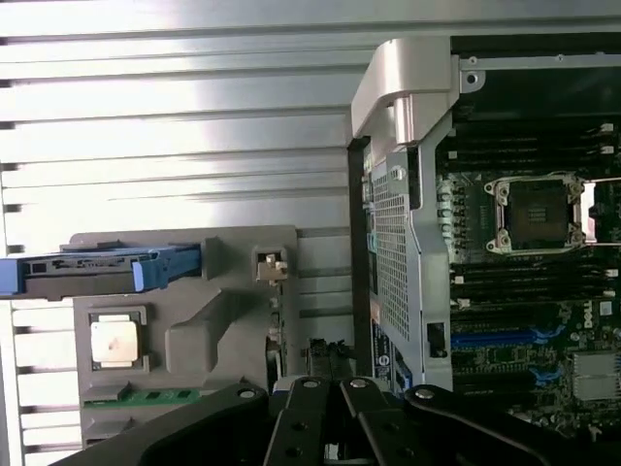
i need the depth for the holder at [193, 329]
0.232 meters
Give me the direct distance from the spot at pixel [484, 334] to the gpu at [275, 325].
0.205 meters
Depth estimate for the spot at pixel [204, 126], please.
0.369 meters
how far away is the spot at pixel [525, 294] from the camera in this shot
0.364 meters
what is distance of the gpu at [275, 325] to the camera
0.303 meters
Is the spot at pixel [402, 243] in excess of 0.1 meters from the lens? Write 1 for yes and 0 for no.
1
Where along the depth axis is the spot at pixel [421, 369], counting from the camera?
0.214 meters
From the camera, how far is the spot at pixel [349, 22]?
0.366 meters
